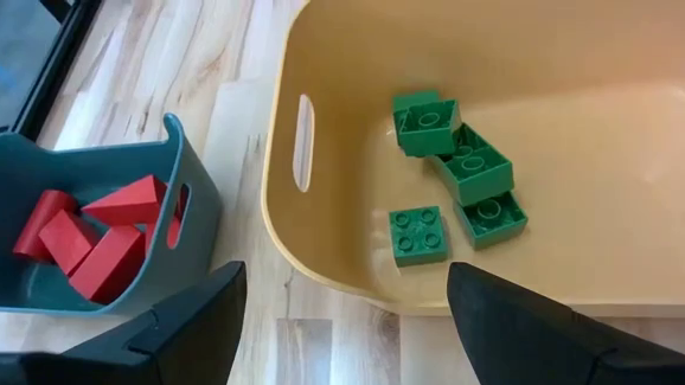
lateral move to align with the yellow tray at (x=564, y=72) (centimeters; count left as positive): -16
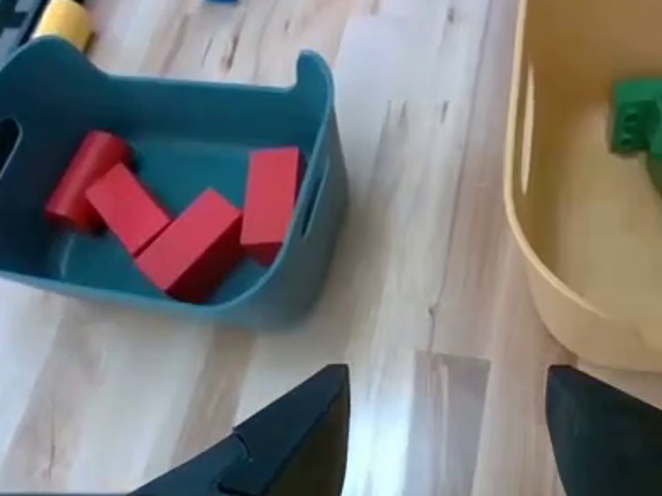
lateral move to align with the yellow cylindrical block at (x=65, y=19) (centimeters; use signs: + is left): 25
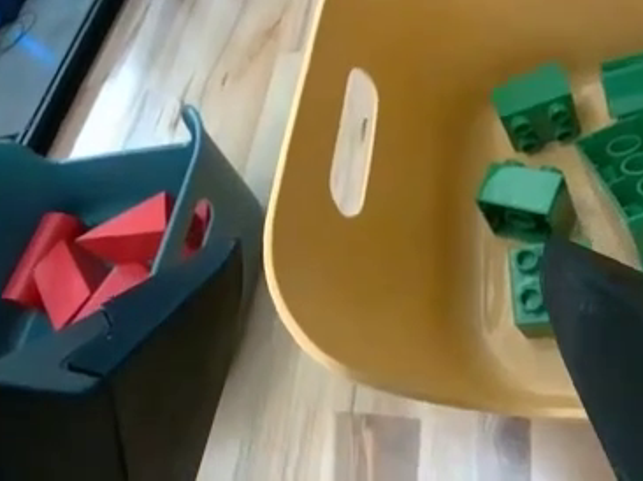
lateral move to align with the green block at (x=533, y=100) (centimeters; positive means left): -7
